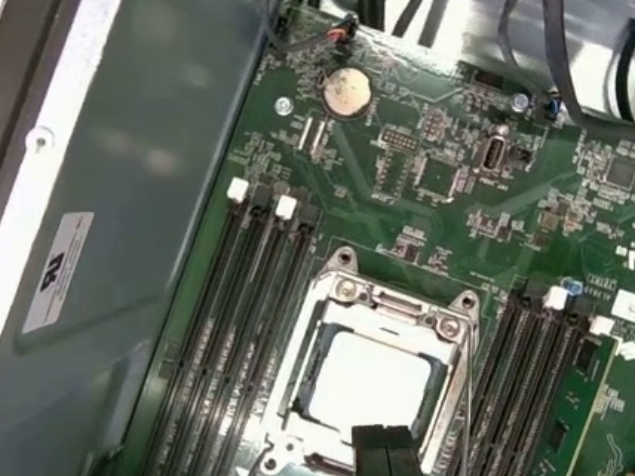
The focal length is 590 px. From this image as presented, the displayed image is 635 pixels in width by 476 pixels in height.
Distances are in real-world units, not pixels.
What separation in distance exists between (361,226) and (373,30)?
0.084 m

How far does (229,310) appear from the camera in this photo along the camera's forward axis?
0.827ft

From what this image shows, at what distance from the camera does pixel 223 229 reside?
0.817 feet

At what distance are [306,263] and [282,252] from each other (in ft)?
0.036

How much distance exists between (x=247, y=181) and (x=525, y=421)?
0.509ft

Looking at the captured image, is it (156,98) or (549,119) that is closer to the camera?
(156,98)

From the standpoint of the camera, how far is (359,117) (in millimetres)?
249

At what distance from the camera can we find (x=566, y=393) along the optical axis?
0.778 ft

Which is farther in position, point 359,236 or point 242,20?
point 359,236

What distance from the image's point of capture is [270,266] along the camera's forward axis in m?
0.250

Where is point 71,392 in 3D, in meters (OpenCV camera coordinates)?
(-0.076, 0.048, 0.188)

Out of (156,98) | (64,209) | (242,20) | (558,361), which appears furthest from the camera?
(558,361)

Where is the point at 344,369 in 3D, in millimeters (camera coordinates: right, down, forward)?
(11, 54, 244)

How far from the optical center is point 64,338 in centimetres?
16.5

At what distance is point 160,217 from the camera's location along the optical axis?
209 millimetres

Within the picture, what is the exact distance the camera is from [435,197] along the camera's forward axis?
0.817 ft

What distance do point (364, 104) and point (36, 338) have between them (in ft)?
0.502
